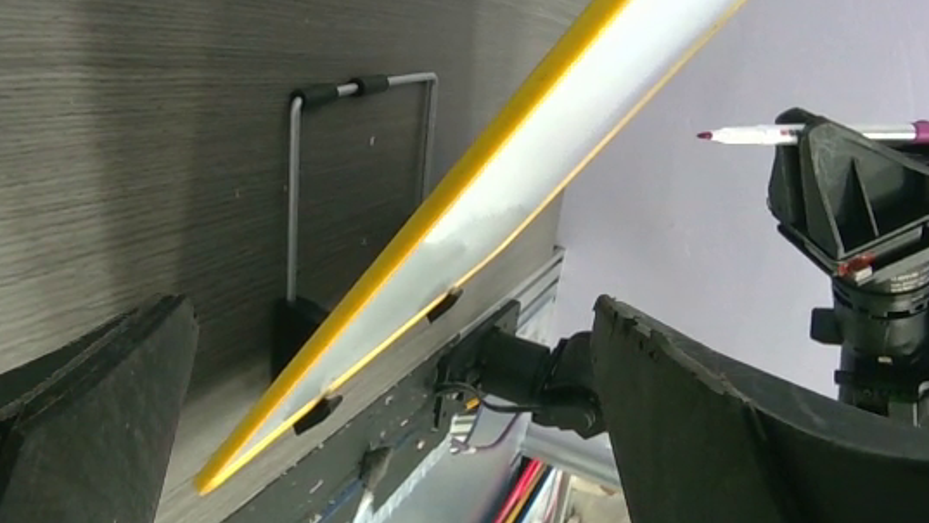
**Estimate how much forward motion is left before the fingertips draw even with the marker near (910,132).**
roughly 0.197 meters

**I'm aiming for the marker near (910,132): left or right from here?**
right

